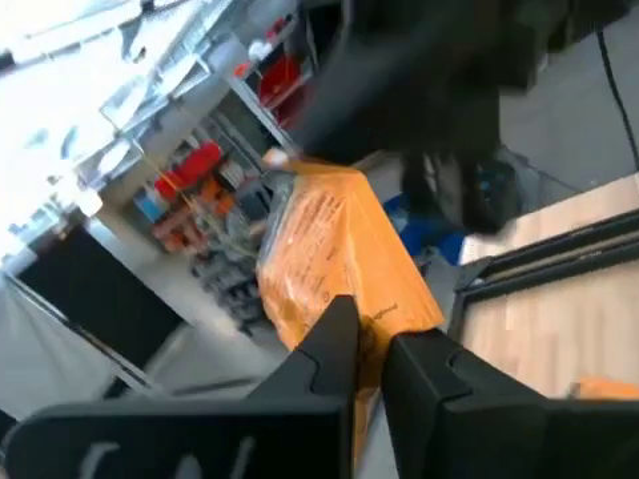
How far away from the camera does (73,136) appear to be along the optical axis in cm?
424.7

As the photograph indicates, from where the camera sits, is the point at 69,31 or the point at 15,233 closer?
the point at 69,31

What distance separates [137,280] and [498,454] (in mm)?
4631

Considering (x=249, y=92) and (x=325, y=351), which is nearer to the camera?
(x=325, y=351)

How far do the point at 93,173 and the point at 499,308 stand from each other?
14.985 feet

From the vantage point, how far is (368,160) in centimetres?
13.4

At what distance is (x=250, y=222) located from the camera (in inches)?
114.37

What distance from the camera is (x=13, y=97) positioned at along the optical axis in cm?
348.9

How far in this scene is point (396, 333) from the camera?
0.083 metres

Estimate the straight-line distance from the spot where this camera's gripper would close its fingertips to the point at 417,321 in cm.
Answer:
2.4

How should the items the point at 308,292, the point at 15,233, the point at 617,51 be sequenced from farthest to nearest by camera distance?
the point at 15,233 → the point at 617,51 → the point at 308,292

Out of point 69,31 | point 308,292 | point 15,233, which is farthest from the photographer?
point 15,233

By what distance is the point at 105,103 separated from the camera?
437.5 centimetres

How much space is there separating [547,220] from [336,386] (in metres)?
0.727

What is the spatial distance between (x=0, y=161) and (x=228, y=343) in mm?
2512

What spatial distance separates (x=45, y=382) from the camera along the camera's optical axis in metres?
3.715

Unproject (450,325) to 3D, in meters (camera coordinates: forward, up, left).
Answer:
(0.641, -0.129, -0.197)

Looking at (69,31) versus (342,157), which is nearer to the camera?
(342,157)

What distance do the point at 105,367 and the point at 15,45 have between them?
2774 millimetres

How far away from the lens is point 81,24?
3585 mm

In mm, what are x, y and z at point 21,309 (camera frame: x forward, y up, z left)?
(3726, -603, 2561)

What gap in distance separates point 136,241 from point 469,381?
4755 millimetres

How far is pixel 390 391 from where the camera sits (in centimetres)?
8.5

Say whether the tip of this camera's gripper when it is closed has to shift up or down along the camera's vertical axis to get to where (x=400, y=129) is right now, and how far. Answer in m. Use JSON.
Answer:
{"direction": "up", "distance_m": 0.054}

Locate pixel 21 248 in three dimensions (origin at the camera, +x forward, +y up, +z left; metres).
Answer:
(3.892, -0.078, 2.671)

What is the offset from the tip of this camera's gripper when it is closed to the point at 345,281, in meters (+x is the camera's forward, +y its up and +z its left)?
(-0.004, 0.010, 0.006)

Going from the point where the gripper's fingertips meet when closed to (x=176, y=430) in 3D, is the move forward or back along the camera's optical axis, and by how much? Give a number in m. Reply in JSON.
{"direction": "back", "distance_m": 0.074}
